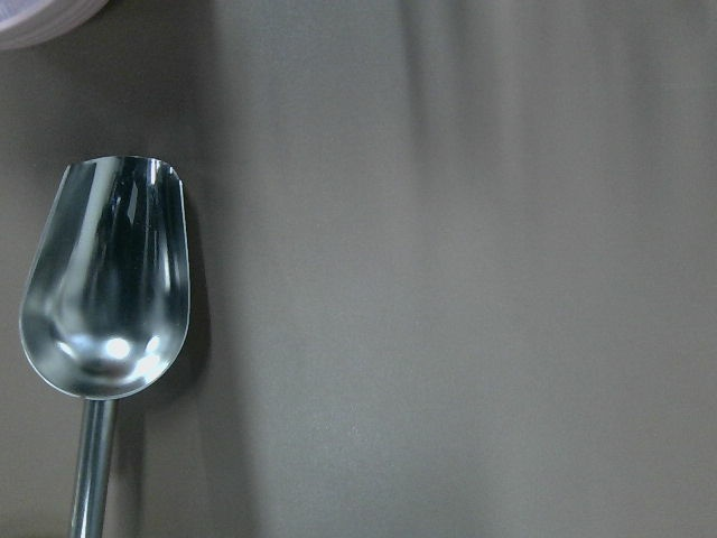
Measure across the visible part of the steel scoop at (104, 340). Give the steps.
Real size ≈ 21.8 cm
Opposite edges: (104, 157), (104, 516)
Size in pixels = 516 - 157 = 359 px
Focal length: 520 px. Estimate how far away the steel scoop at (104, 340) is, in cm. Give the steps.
Distance = focal length × real size / size in pixels = 520 × 21.8 / 359 = 31.6 cm
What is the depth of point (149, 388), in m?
0.353
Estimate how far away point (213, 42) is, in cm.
32.9
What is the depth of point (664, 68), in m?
0.343
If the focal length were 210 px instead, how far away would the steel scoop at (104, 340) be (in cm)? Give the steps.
Distance = focal length × real size / size in pixels = 210 × 21.8 / 359 = 12.8 cm
